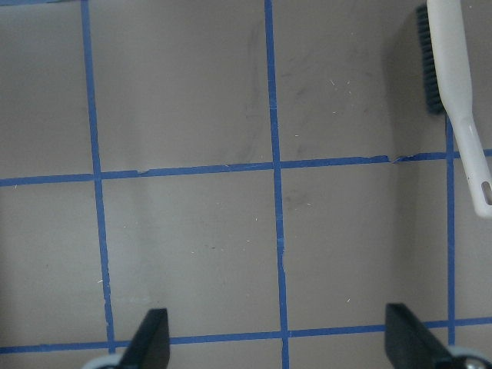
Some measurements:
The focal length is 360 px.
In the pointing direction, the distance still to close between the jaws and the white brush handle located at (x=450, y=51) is 11.3 in.
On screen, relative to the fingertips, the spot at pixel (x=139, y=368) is lower.
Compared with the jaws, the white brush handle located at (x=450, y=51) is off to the right.
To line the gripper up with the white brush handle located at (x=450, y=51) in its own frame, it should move 8.9 in right and 7.4 in up.
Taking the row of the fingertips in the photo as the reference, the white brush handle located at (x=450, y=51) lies above it.
